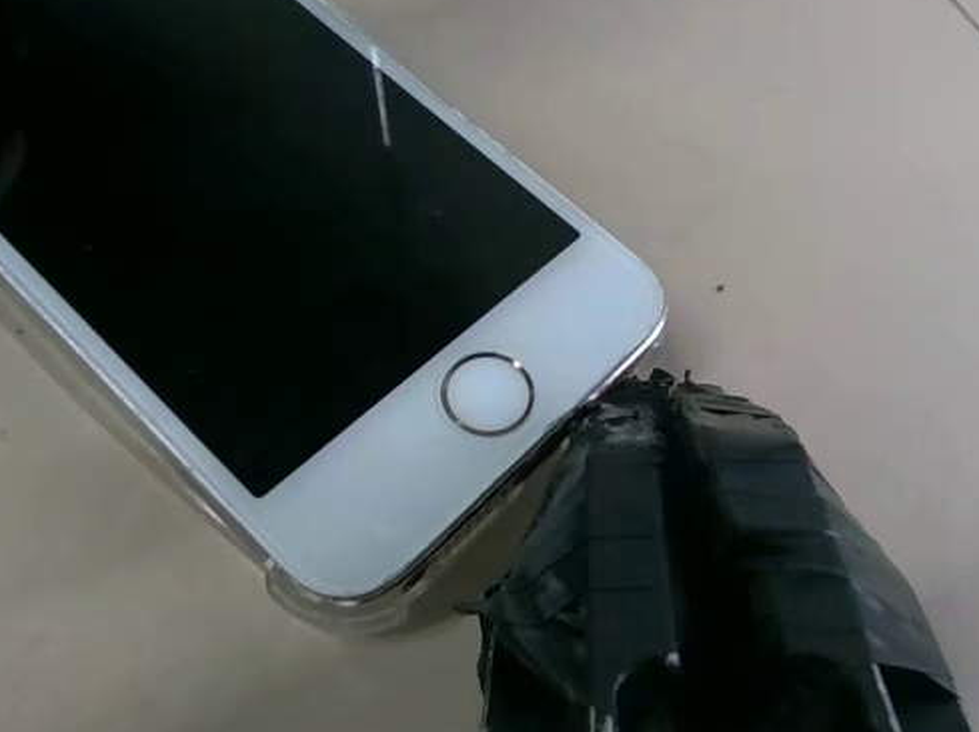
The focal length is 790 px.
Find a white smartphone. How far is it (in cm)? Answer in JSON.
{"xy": [391, 349], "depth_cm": 9.5}
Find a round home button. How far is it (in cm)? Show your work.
Location: (489, 393)
Edges: (441, 394), (533, 394)
Size in pixels = 533 - 441 = 92 px
Physical size ≈ 1.1 cm
Depth = focal length · physical size / size in pixels = 790 · 1.1 / 92 = 9.4 cm
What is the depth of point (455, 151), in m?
0.11
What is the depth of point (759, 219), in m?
0.13
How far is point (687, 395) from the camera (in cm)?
8.6
